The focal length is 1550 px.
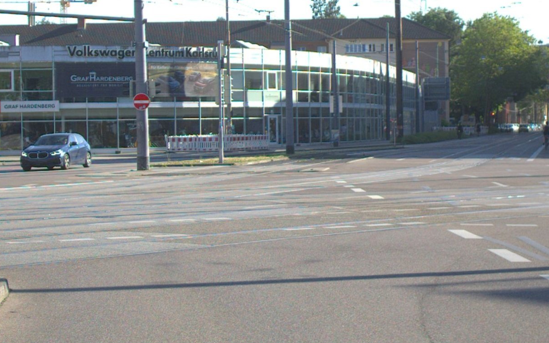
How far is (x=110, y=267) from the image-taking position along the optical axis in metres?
17.3

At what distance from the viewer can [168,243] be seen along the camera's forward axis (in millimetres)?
20390

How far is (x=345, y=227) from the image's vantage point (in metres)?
23.2

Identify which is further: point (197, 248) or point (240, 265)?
point (197, 248)

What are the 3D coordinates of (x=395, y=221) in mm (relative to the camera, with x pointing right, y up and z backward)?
(1880, -783, -24380)

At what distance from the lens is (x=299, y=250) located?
63.8 ft

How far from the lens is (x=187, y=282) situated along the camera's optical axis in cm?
1588

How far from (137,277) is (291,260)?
2.46 metres

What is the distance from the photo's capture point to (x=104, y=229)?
77.8ft

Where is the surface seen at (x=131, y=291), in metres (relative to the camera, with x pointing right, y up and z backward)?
(-1.39, -1.16, -14.99)

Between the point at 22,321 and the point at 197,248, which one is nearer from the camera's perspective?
the point at 22,321

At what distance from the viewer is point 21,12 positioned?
55.8m

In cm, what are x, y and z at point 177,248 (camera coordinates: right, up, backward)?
(-123, -97, -1967)

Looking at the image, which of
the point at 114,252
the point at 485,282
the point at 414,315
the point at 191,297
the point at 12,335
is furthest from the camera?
the point at 114,252

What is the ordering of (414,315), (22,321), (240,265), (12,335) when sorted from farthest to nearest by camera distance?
(240,265) > (414,315) > (22,321) > (12,335)

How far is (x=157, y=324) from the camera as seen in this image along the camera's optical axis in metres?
12.5

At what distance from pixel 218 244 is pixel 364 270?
3.22 metres

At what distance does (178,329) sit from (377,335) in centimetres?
157

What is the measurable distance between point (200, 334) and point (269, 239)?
902 cm

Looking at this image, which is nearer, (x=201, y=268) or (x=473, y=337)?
(x=473, y=337)

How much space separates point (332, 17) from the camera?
60.8 metres

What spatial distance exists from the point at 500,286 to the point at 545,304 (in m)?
1.43

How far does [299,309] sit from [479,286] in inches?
111
